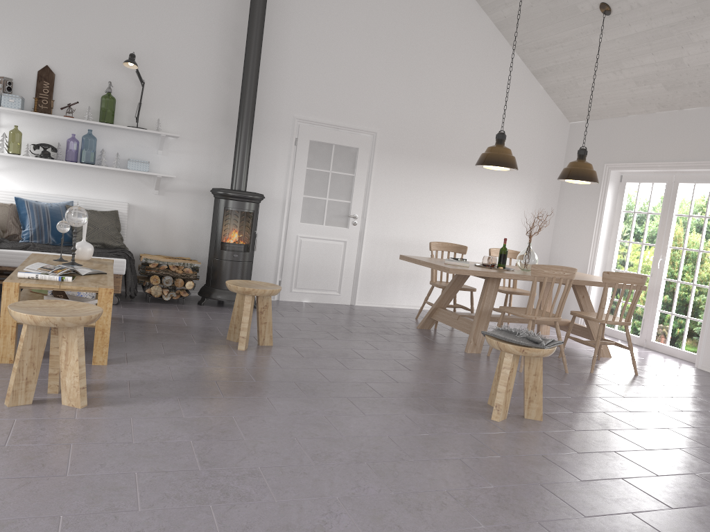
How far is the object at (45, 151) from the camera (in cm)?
584.5
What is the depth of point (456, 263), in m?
5.873
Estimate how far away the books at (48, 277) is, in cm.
386.1
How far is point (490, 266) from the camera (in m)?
6.028
